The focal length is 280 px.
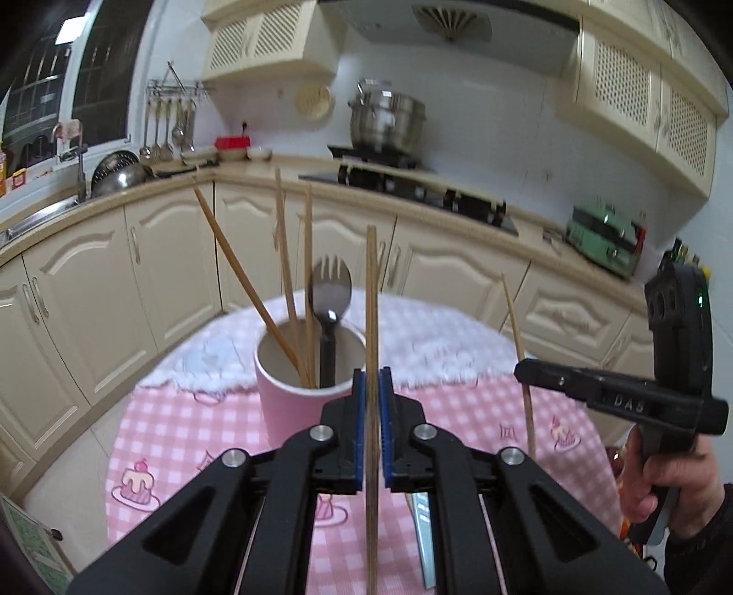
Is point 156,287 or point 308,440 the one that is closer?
point 308,440

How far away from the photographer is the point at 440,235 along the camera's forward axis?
761mm

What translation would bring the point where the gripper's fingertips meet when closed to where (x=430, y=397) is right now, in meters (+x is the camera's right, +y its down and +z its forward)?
(0.070, 0.068, 0.173)

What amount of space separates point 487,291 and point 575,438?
0.568 m

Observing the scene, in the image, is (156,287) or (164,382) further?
(156,287)

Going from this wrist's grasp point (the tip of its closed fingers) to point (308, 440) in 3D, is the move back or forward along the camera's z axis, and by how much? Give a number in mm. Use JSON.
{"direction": "back", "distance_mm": 57}

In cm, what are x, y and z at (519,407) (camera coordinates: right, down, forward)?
(18.9, 12.6, 30.2)

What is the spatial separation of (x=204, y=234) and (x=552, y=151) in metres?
1.590

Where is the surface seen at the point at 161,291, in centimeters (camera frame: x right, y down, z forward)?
(-85.3, -6.0, 92.7)

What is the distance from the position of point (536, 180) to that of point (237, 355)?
51.63 inches

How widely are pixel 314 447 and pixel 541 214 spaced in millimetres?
1369

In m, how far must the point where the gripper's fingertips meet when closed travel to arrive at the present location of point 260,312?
0.104

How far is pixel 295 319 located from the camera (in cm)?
21.2

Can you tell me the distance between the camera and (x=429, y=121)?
3.543 feet

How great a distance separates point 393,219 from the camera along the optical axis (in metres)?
0.794

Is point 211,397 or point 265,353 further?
point 211,397

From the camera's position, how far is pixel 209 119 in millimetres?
1245

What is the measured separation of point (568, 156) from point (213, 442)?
4.842 feet

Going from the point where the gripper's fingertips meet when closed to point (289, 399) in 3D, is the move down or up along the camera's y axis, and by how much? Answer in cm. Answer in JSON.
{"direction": "down", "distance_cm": 2.0}

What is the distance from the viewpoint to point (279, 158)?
4.690 ft

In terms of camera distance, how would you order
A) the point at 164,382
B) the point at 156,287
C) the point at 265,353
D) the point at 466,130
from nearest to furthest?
the point at 265,353 → the point at 164,382 → the point at 156,287 → the point at 466,130

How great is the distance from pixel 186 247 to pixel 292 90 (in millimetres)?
1053

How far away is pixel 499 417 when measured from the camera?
28.6 centimetres

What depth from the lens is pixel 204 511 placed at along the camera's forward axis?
0.048m

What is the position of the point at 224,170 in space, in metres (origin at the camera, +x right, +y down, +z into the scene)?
(-0.645, -0.606, 1.027)

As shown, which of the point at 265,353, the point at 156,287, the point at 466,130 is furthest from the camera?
the point at 466,130

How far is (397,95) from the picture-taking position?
2.620 ft
